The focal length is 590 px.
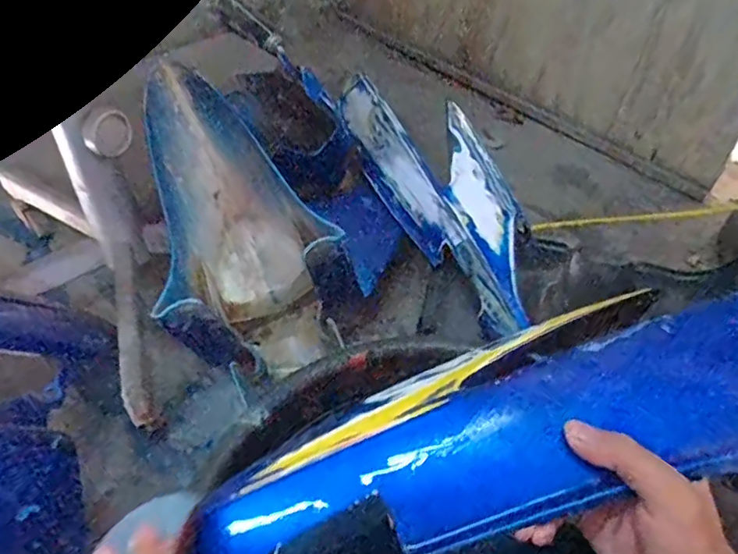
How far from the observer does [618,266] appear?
2.803 ft

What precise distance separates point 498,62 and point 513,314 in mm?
760

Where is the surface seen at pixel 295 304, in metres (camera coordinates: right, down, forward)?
(-0.093, 0.035, 0.747)

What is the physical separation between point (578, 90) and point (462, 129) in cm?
34.5

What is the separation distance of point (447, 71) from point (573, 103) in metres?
0.279

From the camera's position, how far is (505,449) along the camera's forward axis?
32.9cm

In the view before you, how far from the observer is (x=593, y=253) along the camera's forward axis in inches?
35.11

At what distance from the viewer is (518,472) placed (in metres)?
0.325

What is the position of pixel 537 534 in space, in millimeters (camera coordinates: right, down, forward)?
(88, 135, 311)

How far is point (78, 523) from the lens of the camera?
1.612ft

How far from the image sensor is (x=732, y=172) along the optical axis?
107.3 centimetres

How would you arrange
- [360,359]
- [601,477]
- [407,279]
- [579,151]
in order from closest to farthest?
1. [601,477]
2. [360,359]
3. [407,279]
4. [579,151]

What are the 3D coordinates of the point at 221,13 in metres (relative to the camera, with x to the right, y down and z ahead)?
(-0.353, -0.632, 1.425)

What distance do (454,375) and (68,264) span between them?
0.614 meters

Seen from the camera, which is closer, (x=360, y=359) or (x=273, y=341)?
(x=360, y=359)

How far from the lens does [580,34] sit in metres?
1.023

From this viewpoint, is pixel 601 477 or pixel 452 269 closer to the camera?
pixel 601 477

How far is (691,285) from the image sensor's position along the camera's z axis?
79.8 centimetres

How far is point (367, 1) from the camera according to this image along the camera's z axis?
145.4cm

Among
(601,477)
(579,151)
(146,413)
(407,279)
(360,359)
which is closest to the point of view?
(601,477)

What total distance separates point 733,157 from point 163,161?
38.29 inches

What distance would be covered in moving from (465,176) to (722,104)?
1.448 ft

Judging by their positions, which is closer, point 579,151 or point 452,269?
point 452,269
